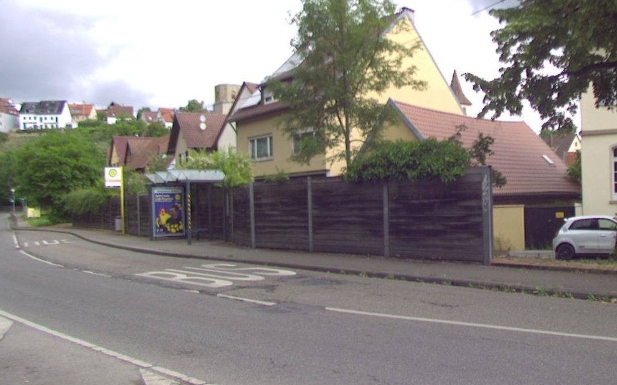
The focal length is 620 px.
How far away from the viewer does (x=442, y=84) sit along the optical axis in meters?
39.5

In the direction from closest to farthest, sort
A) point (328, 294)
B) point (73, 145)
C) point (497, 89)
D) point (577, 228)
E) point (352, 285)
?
point (328, 294)
point (352, 285)
point (497, 89)
point (577, 228)
point (73, 145)

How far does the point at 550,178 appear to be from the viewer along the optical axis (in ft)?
109

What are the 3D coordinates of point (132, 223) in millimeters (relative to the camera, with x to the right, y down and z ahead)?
(-8555, 1509, 32071)

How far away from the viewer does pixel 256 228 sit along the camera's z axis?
19969 millimetres

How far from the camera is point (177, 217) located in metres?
27.4

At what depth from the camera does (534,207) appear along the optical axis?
1174 inches

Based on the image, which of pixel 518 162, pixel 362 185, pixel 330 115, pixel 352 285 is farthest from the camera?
pixel 518 162

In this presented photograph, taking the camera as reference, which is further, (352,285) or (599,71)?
(599,71)

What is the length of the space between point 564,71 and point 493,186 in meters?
5.05

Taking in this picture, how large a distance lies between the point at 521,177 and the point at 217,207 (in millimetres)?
15393

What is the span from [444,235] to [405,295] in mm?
3741

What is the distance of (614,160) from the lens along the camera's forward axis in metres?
23.4

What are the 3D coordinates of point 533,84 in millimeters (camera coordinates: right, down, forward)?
(5562, -2606, 14950)

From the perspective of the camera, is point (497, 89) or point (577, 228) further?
point (577, 228)

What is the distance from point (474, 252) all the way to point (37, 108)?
31.9m

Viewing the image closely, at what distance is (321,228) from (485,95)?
561cm

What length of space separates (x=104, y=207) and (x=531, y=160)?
25700 mm

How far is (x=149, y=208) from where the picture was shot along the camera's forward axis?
99.1ft

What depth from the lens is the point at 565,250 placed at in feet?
71.4

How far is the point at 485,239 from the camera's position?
12879 millimetres

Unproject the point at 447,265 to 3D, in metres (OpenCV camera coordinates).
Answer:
(3.03, 1.55, 13.28)

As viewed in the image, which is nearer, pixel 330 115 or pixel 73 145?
pixel 330 115
